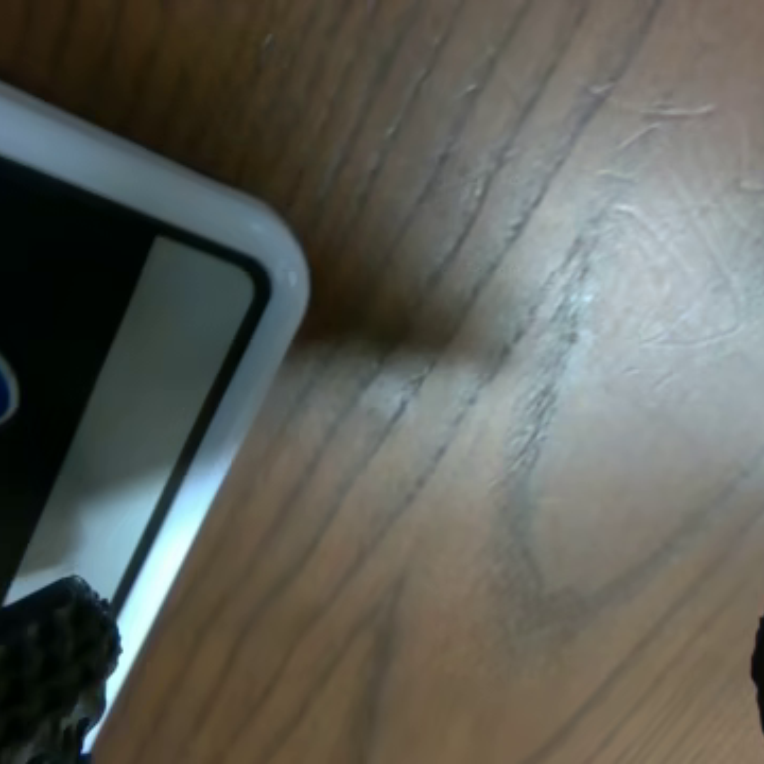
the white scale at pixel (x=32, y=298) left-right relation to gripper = left
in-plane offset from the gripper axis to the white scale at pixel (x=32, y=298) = left: 2.0 inches and up: 1.7 inches
